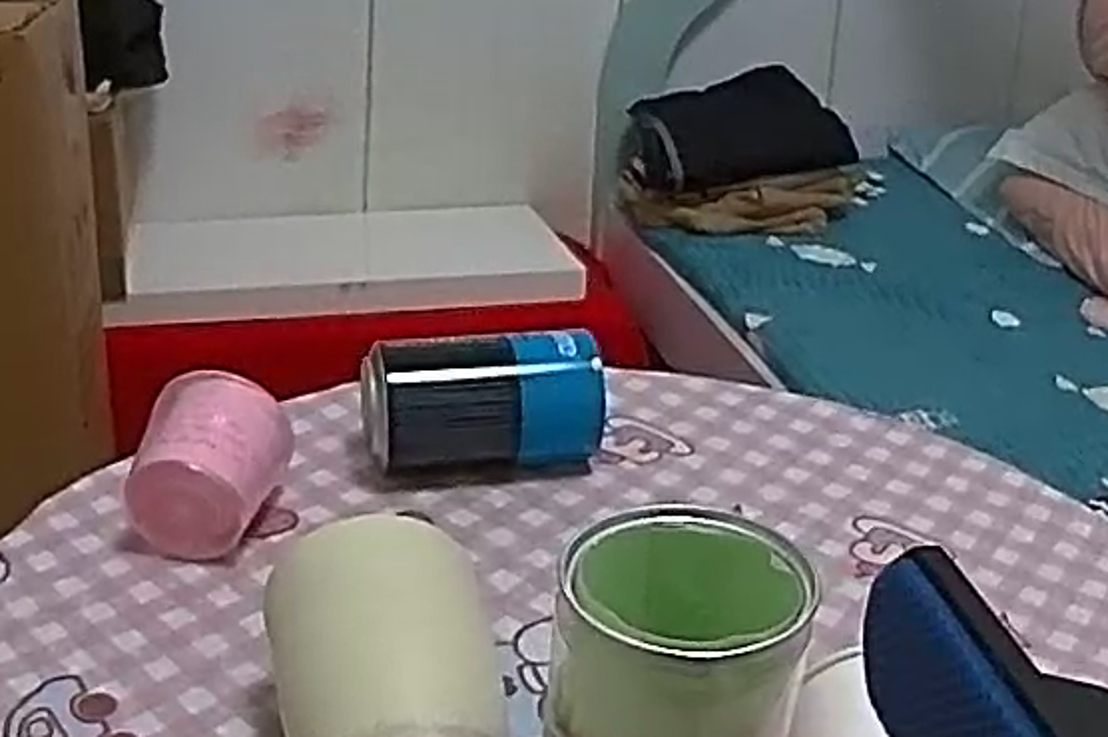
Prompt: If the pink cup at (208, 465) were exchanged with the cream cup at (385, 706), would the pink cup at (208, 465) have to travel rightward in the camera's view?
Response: Yes.

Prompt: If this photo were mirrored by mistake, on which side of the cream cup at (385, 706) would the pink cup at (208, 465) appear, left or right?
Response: Right.

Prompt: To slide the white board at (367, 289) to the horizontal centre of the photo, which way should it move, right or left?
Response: Right.

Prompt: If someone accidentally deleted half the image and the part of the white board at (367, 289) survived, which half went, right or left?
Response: Right.

